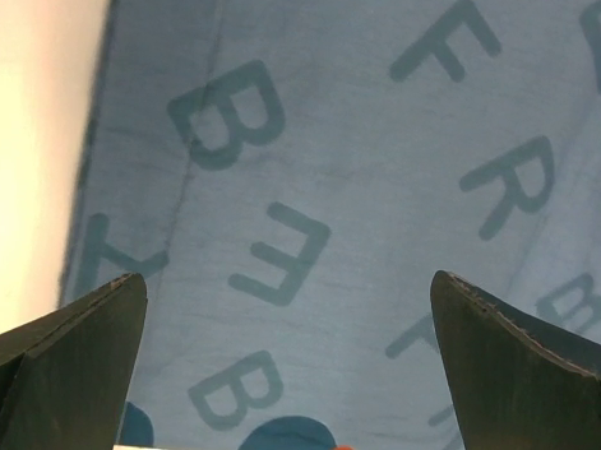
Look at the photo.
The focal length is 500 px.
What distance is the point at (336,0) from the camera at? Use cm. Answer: 25.1 cm.
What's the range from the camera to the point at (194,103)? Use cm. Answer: 25.2 cm.
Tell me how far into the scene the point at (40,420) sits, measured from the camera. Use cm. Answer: 8.7 cm.
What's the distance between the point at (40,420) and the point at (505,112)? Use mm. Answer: 280 mm.
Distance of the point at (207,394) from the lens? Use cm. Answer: 31.4 cm.
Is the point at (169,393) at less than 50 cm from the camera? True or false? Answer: True.
